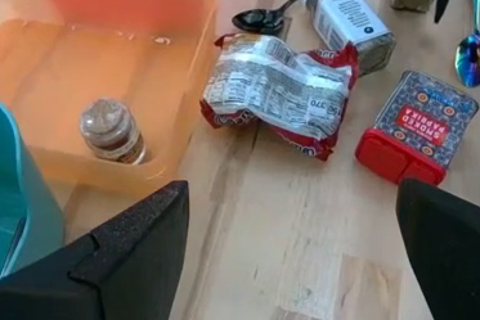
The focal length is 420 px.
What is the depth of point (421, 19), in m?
0.446
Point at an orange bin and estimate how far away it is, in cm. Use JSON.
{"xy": [50, 37], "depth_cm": 43.1}
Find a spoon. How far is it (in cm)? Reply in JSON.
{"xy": [261, 22], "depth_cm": 42.4}
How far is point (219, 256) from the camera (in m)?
0.311
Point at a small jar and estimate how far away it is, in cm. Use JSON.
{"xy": [111, 133], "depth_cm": 30.7}
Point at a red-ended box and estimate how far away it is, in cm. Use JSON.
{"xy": [408, 145], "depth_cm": 30.8}
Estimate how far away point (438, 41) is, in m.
0.429
